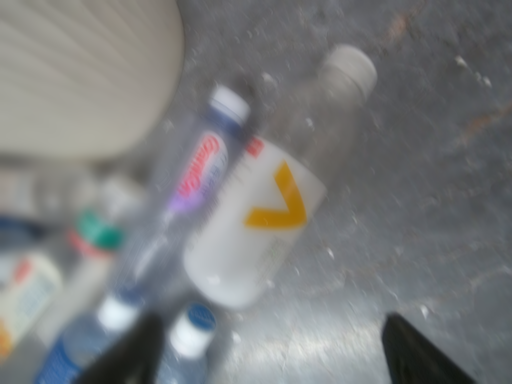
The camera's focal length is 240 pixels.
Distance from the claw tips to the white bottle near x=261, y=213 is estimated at 6.7 centimeters.
